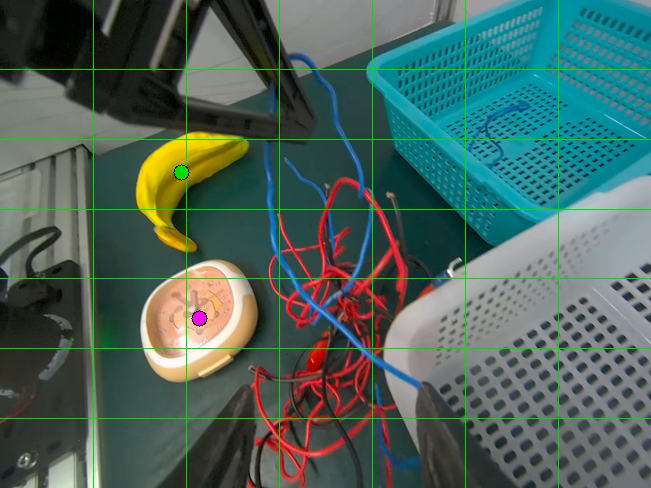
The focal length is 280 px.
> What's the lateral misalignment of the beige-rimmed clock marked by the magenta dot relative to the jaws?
126mm to the left
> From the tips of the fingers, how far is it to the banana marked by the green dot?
354mm
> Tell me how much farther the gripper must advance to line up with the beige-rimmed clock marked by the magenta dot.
145mm
